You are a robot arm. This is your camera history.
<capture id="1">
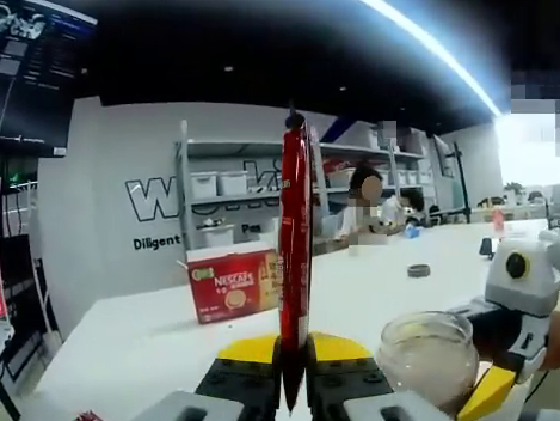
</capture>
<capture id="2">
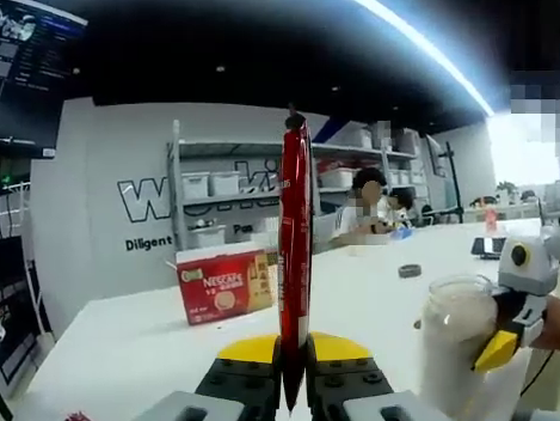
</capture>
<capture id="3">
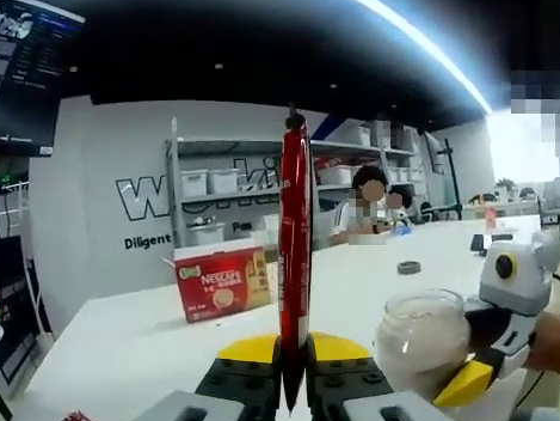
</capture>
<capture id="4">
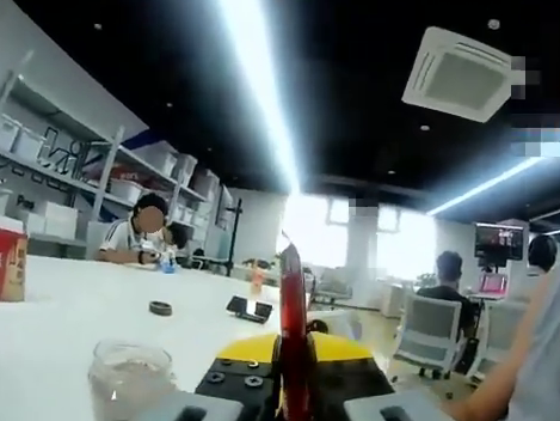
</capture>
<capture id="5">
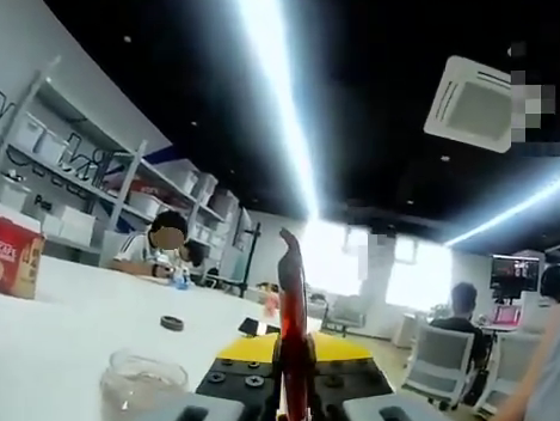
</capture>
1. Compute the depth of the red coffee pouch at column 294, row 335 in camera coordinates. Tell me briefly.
Roughly 0.10 meters.
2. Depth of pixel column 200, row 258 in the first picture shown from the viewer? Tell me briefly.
I'd say 0.62 meters.
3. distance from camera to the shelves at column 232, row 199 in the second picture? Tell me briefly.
Somewhere near 2.43 meters.
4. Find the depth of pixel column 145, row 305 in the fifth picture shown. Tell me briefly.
The camera is 0.83 meters from pixel column 145, row 305 in the fifth picture shown.
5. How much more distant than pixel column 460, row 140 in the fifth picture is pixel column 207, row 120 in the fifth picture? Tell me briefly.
My estimate is 1.18 meters.
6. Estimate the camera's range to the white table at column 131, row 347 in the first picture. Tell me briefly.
Roughly 0.45 meters.
